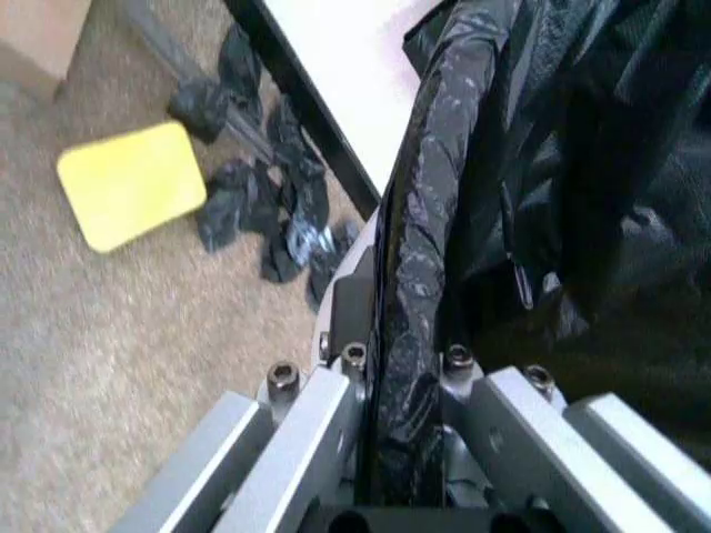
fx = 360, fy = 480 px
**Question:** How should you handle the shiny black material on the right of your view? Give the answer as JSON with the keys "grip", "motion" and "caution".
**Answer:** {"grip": "pinch a fold firmly", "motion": "lift slowly and smoothly", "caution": "avoid snagging or tearing it"}

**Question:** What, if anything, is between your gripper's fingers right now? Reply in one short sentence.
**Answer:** A fold of shiny black material is between my gripper's fingers.

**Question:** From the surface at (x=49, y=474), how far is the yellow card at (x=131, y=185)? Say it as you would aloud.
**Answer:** twenty centimetres

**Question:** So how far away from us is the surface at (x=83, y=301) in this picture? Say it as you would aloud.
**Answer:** thirty-two centimetres

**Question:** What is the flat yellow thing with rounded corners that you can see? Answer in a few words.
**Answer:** A yellow rounded rectangle, like a card or pad

